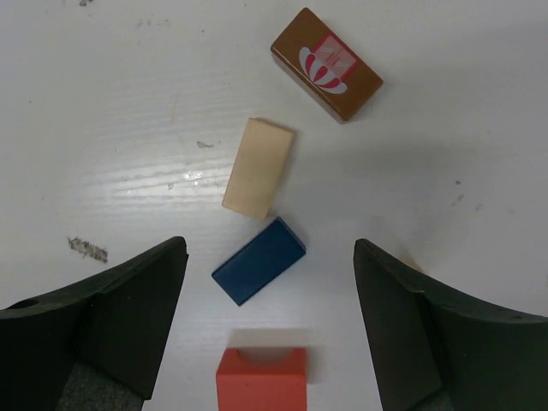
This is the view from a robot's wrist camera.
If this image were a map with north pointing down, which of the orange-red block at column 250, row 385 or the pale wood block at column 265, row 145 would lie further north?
the orange-red block
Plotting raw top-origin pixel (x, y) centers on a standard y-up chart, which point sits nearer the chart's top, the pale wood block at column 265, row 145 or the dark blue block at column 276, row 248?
the dark blue block
